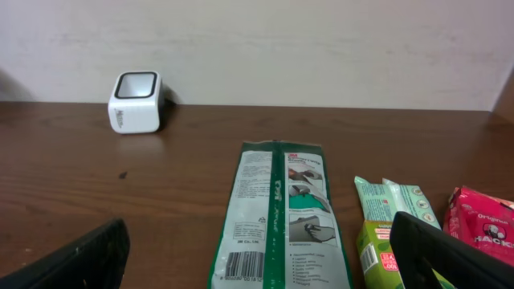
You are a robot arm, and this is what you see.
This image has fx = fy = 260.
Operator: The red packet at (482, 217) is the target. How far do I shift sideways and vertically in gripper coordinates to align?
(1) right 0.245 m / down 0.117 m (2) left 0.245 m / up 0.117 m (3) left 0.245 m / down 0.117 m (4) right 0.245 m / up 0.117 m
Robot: 1
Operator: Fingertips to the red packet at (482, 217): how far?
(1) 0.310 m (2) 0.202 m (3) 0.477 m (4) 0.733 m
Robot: 1
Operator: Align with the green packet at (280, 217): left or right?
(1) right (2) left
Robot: 1
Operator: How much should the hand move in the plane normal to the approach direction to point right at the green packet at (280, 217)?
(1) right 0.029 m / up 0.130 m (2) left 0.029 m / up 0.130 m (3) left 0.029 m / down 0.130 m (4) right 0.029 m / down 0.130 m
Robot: 4
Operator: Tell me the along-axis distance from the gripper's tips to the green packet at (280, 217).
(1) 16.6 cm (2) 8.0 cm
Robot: 1
